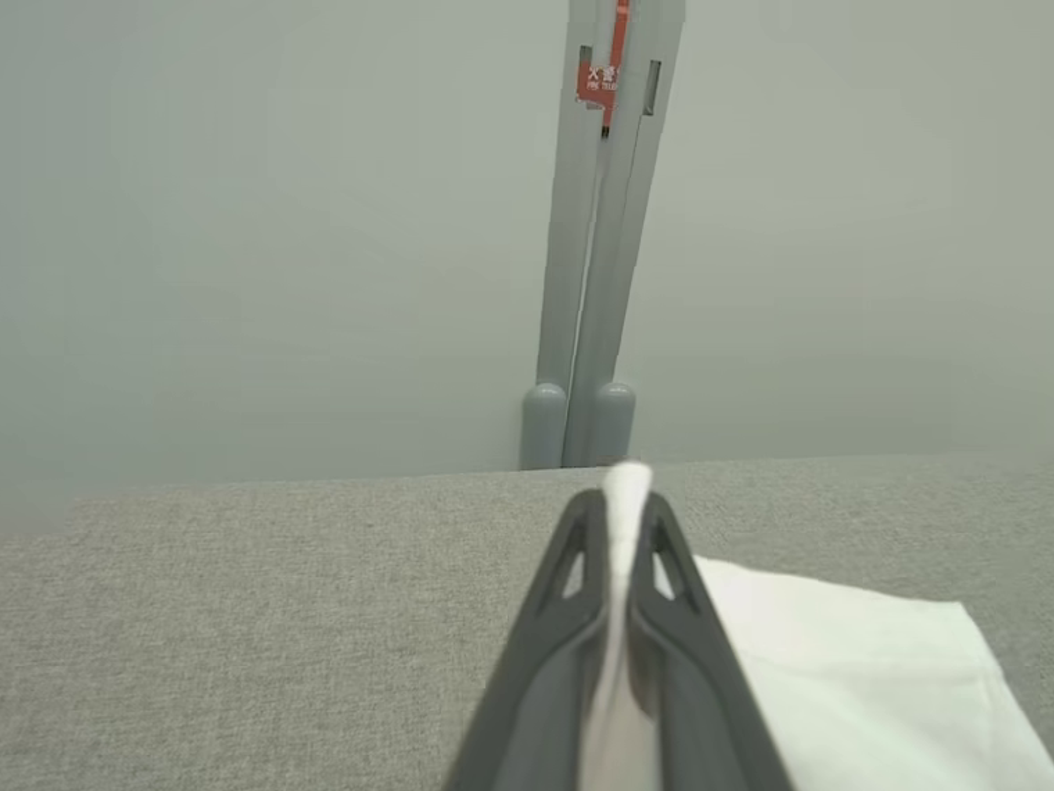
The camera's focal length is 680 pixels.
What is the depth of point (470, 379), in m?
0.58
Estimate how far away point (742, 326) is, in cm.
61.3
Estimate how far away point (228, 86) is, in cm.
41.2
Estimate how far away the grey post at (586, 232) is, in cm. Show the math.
Real size ~ 7.5 cm
Edge pixels: (548, 228), (641, 239)
Size in pixels = sqrt((641 - 548)**2 + (239 - 228)**2) = 94 px
Depth = focal length * real size / size in pixels = 680 * 7.5 / 94 = 54.3 cm
